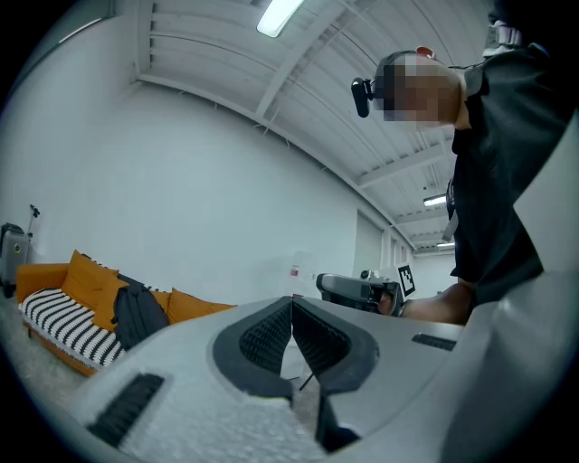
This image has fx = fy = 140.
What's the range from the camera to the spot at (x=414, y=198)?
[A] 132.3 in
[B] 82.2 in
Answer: [B]
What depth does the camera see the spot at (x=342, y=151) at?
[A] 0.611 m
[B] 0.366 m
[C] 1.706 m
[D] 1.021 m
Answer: [C]
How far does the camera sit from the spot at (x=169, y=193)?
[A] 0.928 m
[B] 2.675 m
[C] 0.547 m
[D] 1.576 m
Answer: [A]
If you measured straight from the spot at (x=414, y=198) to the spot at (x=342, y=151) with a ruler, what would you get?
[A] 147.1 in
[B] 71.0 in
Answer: [B]
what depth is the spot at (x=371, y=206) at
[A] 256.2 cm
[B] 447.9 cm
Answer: [A]
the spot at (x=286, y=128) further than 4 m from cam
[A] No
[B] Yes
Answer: [A]
